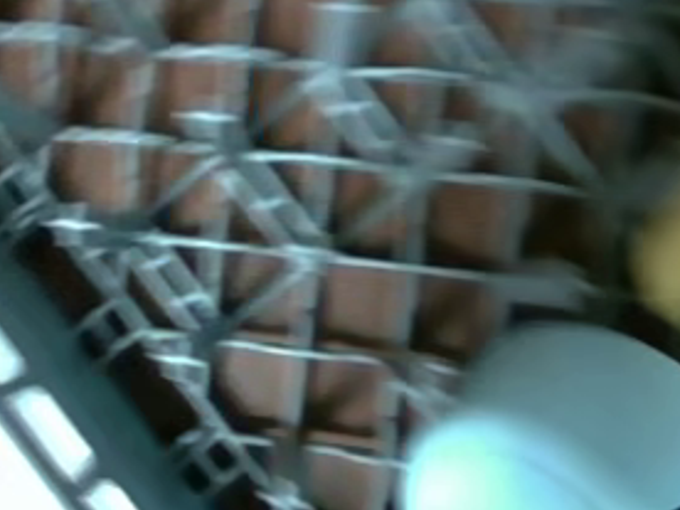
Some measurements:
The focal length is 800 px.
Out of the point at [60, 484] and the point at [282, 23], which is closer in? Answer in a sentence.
The nearer one is the point at [60, 484].
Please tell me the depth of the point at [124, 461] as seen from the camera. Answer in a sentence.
The depth is 28.7 cm.
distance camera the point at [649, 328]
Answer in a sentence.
I'd estimate 33.0 cm.
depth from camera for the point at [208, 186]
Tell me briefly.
32.4 cm.
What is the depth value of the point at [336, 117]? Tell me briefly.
32.7 cm from the camera.
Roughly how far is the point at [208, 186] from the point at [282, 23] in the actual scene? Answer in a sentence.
That's roughly 7.3 cm.
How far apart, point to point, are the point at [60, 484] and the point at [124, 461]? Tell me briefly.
approx 5.2 cm
